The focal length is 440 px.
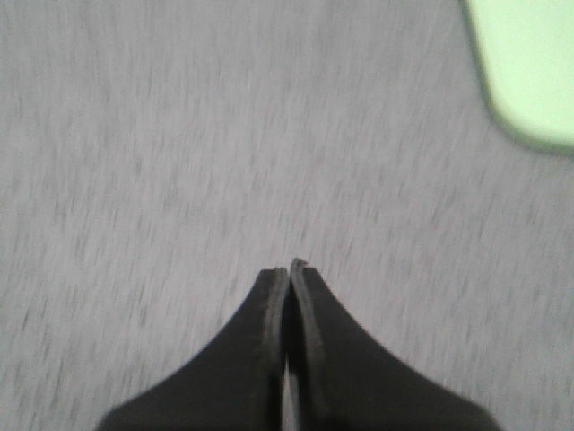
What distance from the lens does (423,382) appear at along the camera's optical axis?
6.7cm

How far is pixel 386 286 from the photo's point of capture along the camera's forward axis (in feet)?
0.705

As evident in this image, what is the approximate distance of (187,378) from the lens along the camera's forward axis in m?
0.067

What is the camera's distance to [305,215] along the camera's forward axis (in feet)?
0.771

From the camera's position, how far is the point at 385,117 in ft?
0.941

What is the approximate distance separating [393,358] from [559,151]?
26.7cm

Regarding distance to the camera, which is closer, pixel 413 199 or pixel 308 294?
pixel 308 294

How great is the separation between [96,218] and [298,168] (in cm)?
11.0

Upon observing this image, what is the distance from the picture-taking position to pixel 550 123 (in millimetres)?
298

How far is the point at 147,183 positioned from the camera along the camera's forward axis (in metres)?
0.237

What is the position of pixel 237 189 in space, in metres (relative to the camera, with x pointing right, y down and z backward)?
(-0.028, -0.004, -0.241)

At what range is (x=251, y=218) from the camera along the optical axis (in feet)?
0.756

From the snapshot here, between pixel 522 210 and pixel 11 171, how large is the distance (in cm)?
28.1

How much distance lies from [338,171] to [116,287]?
133 millimetres

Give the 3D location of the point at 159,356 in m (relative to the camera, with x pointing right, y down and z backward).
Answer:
(-0.054, 0.067, -0.185)

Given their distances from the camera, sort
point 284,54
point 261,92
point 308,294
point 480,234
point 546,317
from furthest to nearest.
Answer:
1. point 284,54
2. point 261,92
3. point 480,234
4. point 546,317
5. point 308,294

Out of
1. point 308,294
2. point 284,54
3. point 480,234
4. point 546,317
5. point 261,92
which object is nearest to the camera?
point 308,294

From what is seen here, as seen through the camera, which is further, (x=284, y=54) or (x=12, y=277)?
(x=284, y=54)

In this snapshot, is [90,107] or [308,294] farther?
[90,107]

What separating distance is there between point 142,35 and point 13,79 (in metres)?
0.087

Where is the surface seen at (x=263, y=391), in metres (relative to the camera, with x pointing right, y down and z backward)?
(-0.004, 0.029, -0.065)

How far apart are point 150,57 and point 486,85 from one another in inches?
9.05

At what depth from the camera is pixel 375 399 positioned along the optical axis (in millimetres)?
62
